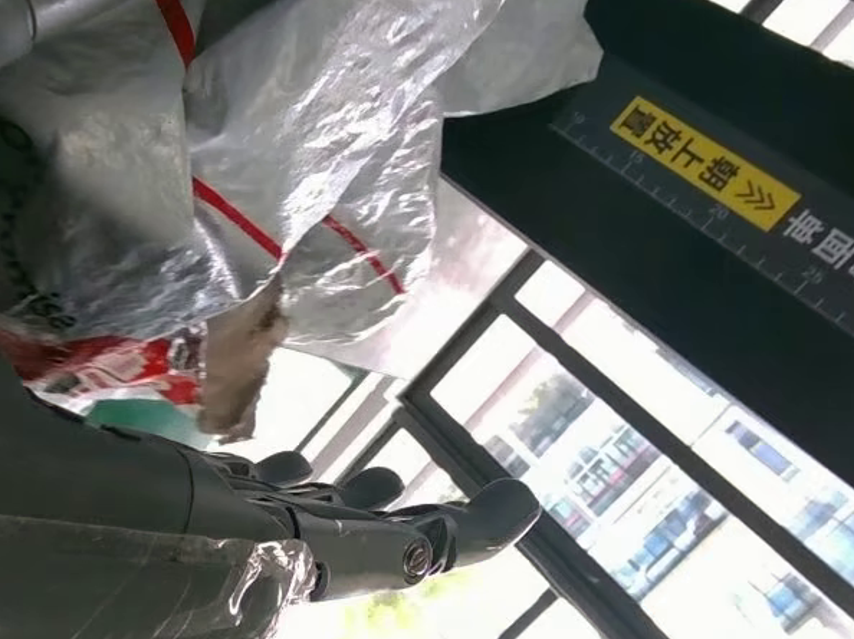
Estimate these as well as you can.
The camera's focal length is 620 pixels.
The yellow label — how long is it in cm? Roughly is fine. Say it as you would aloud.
nine centimetres

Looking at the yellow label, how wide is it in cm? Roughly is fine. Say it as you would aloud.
two centimetres

